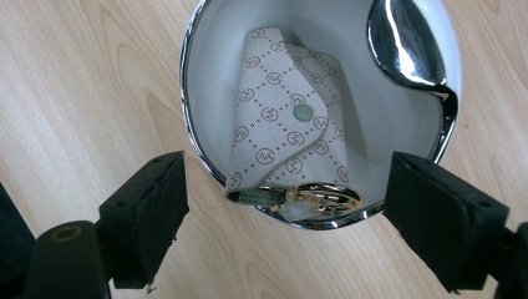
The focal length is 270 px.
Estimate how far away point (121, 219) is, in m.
0.064
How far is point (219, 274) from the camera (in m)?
0.217
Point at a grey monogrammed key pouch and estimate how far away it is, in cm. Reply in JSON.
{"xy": [288, 152], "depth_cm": 12.8}
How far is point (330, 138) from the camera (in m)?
0.142
